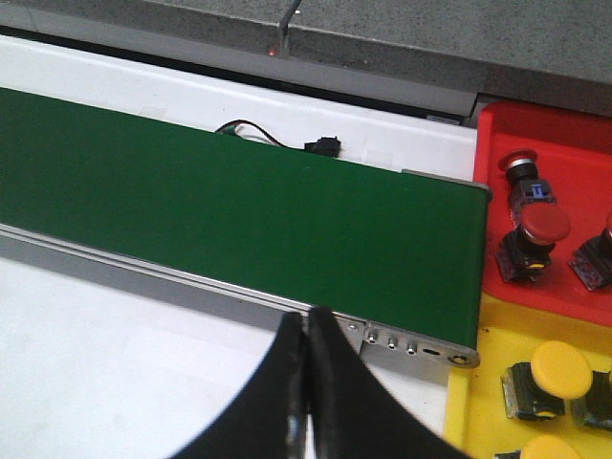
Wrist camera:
Horizontally, the yellow-capped btn located at (557,375) is offset from the gripper to the right.
For alignment with the red-capped push button located at (545,222), the direction of travel is right.
The distance from the camera to the red-capped push button located at (545,222) is 379 mm.
In this image, the depth of the yellow-capped btn located at (557,375) is roughly 307 mm.
